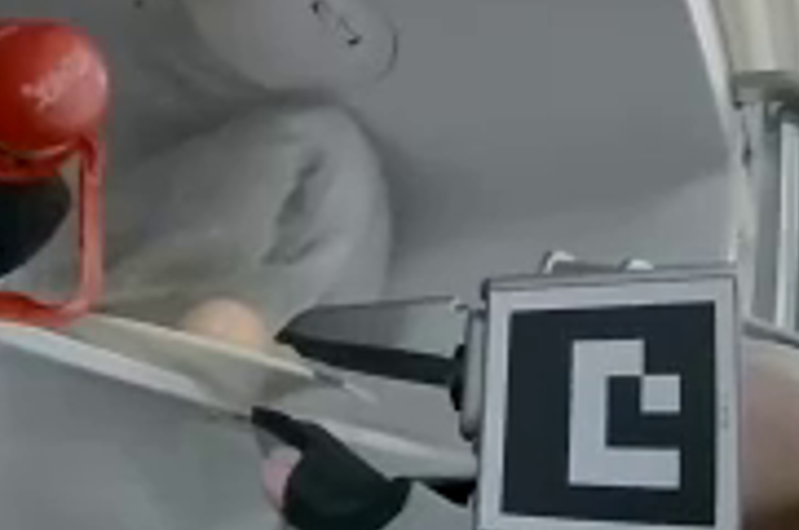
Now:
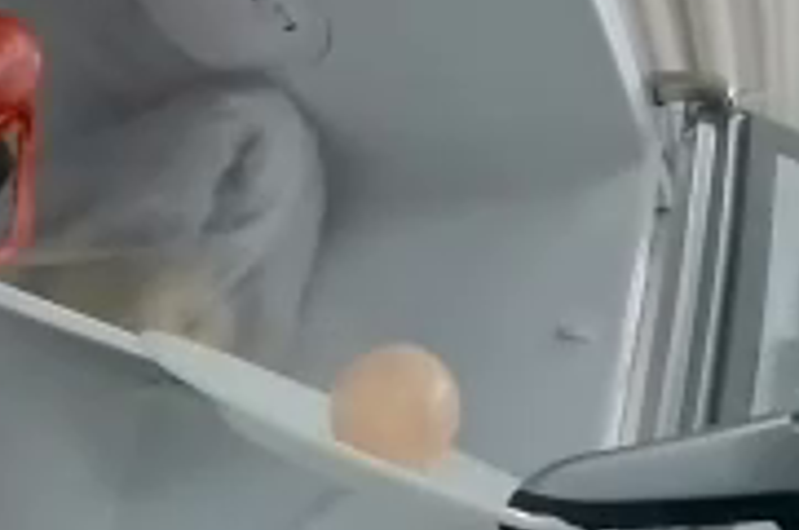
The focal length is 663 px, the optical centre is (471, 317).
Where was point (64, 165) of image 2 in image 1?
[116, 199]
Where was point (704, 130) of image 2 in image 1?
[787, 131]
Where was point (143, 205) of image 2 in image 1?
[199, 237]
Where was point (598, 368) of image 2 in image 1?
hidden
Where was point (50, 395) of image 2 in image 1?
[107, 439]
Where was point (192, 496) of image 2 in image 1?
out of view
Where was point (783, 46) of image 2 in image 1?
out of view
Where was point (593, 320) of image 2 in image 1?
hidden
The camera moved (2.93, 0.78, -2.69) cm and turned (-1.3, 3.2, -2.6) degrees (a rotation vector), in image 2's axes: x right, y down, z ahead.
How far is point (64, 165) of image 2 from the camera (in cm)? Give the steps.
Match in image 1: (116, 199)
Lens distortion: too large to triangulate
Estimated depth ≈ 46.8 cm
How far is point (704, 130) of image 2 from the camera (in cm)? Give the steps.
Match in image 1: (787, 131)
Lens distortion: too large to triangulate
Estimated depth ≈ 44.8 cm
